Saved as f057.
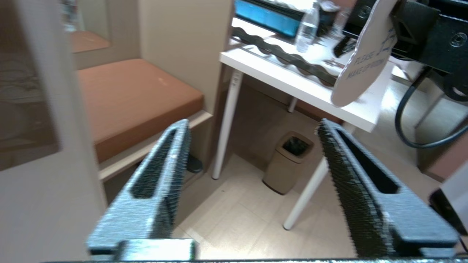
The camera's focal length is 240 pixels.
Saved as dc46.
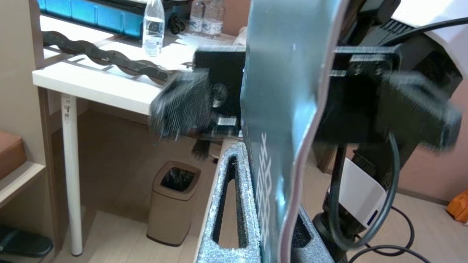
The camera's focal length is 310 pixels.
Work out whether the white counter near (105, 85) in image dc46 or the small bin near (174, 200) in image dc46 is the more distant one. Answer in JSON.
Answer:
{"result": "small bin"}
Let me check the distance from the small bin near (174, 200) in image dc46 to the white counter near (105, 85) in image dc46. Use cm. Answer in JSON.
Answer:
{"result_cm": 54}
